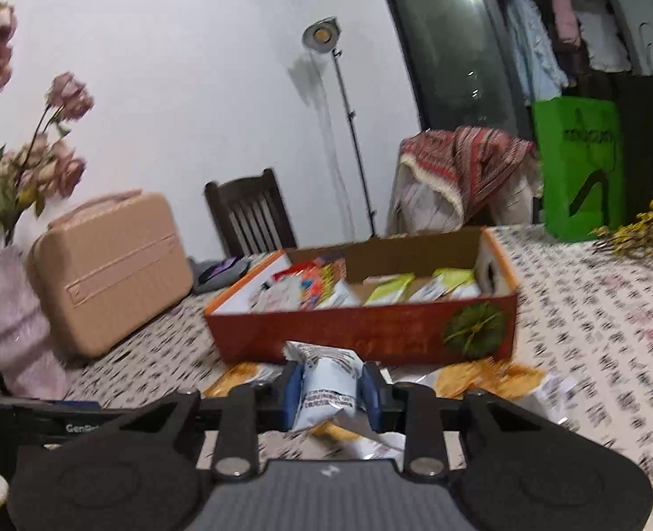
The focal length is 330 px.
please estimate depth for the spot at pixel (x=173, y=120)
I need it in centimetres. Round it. Approx. 87 centimetres.
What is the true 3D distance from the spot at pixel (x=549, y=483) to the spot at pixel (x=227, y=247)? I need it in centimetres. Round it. Approx. 106 centimetres.
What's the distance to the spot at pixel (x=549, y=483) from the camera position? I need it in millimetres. Approx. 40 millimetres.
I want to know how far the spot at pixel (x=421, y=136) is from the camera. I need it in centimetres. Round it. Approx. 123 centimetres.
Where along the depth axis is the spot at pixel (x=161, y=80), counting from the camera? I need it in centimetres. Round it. Approx. 82 centimetres.
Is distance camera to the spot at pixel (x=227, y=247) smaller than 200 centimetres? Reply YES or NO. YES.
